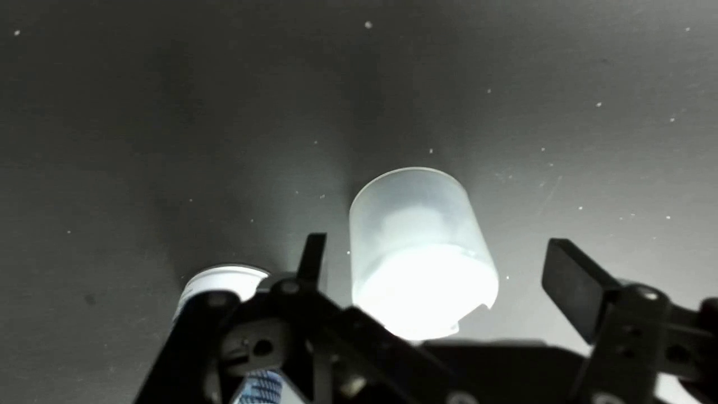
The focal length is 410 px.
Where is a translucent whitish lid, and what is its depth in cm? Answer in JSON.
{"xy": [418, 208], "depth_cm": 17.1}
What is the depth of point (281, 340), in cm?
11.4
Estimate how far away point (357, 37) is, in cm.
15.0
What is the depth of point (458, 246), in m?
0.16
